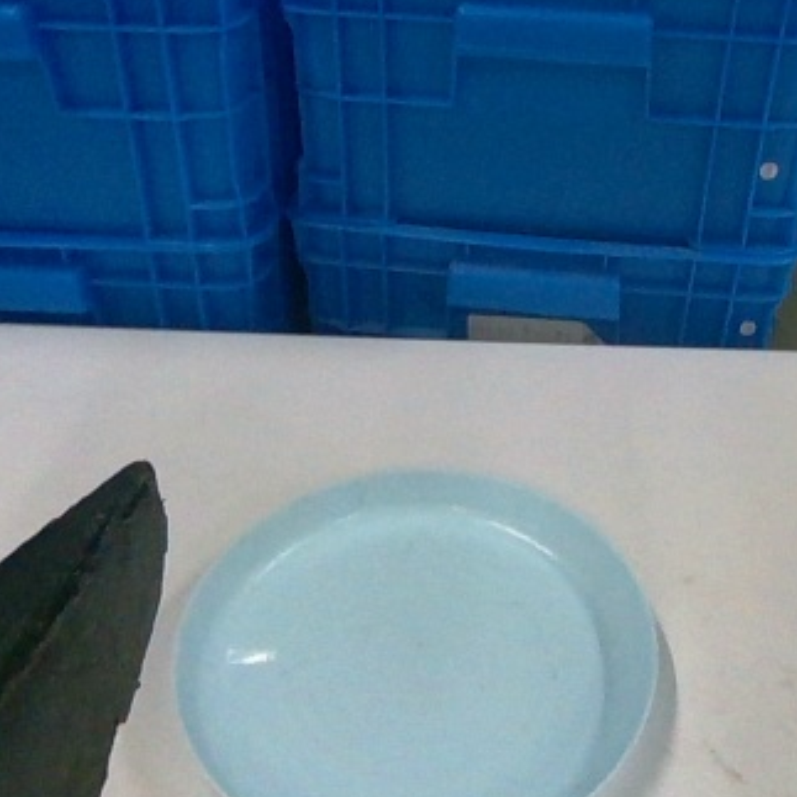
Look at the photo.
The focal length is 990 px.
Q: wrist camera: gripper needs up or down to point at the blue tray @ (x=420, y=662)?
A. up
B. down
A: B. down
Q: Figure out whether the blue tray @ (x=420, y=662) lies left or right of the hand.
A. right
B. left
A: B. left
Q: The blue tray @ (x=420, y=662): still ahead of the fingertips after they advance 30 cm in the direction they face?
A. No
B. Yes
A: A. No
